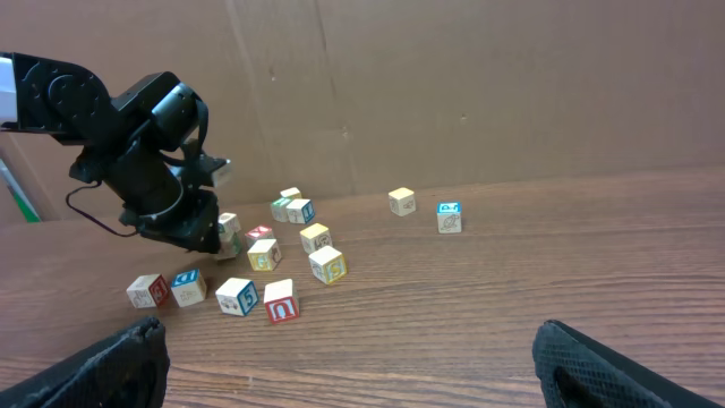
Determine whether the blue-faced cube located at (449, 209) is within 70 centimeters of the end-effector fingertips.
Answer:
yep
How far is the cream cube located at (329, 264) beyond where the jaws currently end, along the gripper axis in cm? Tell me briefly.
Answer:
It's 28.5 centimeters.
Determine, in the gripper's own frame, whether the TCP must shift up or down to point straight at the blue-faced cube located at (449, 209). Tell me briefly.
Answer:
Move down.
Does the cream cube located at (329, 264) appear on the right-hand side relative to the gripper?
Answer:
nope
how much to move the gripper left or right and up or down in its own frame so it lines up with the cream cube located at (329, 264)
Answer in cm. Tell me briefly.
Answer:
You'd move 3.7 centimeters left and 17.0 centimeters down.
